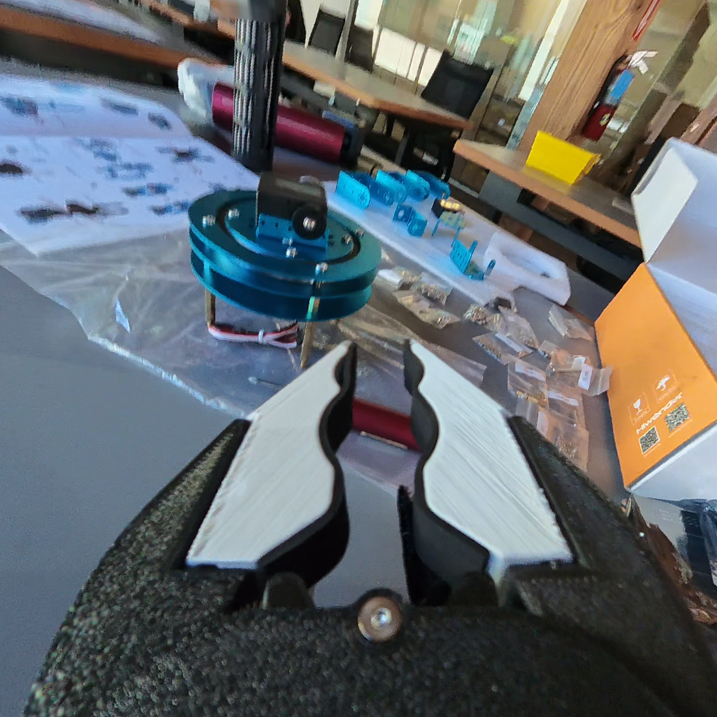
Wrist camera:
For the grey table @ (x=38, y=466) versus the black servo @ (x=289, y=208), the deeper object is the black servo.
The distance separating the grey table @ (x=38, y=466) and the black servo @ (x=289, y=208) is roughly 6.9 inches.
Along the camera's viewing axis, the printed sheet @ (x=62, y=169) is 15.2 inches out.
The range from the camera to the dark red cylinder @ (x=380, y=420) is 8.8 inches.
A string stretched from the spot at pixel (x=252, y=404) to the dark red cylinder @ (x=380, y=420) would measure 3.1 inches.
